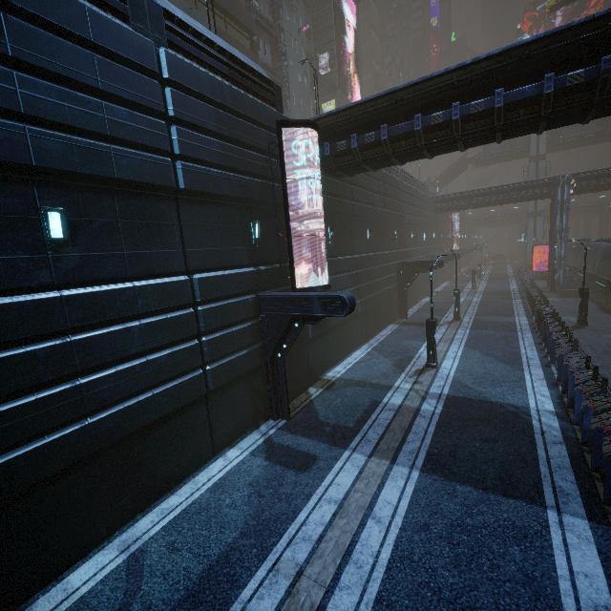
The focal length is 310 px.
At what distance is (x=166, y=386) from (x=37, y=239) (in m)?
4.41

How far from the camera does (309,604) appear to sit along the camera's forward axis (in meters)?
5.51

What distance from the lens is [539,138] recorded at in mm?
50000

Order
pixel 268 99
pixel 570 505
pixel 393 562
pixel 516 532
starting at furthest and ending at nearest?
pixel 268 99 → pixel 570 505 → pixel 516 532 → pixel 393 562

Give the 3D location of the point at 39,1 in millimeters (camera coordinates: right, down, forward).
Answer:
(-5096, -5828, 5855)

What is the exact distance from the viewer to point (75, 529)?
21.9 ft

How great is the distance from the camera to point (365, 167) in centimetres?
1450

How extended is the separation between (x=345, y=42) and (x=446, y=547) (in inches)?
2504

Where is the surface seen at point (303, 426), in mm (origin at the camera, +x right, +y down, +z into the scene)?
(-88, 4472, 11312)

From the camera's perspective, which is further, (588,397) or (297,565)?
(588,397)

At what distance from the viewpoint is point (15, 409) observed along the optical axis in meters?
5.66

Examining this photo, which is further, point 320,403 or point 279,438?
point 320,403

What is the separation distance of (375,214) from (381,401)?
45.3 ft

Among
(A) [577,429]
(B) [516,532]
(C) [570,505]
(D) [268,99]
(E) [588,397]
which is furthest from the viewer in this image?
(D) [268,99]

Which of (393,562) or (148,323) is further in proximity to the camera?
(148,323)

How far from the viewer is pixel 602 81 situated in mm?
9148

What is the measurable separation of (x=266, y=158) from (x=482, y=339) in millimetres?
16764

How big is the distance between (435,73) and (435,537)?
13866mm

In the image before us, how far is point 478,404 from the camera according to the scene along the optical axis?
1177 centimetres

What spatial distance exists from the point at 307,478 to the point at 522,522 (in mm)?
5098

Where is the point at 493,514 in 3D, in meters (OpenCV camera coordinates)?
(4.32, 4.80, 7.03)

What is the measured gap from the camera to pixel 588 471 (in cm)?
804

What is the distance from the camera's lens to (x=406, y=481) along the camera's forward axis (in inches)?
324
